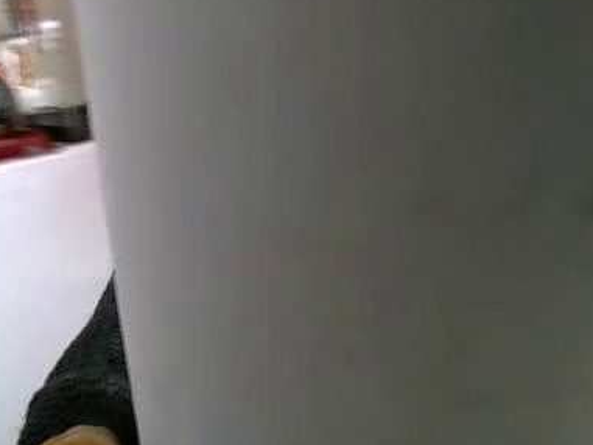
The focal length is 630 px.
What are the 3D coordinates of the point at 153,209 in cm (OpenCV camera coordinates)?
(-1.3, -0.1, 5.5)

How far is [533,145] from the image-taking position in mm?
46

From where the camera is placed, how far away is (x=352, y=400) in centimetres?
5.6

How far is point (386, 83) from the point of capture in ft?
0.144

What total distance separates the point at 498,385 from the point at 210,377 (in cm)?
2.5

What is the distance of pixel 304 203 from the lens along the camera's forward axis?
0.049 meters

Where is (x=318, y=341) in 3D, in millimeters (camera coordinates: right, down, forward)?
(2, 10, 54)

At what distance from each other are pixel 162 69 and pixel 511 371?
0.125 ft

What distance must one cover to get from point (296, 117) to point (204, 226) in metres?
0.013

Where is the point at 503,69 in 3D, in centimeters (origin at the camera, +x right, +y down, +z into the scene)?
(1.4, -1.1, 4.3)

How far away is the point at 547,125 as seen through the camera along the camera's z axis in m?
0.045

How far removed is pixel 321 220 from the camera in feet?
0.160

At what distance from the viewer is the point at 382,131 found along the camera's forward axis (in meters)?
0.045

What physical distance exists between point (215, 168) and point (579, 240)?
0.029 m

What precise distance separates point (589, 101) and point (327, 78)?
0.018 metres

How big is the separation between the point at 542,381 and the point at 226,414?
0.028m

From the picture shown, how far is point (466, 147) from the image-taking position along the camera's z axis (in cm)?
4.6

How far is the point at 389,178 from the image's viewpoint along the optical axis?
0.047 metres
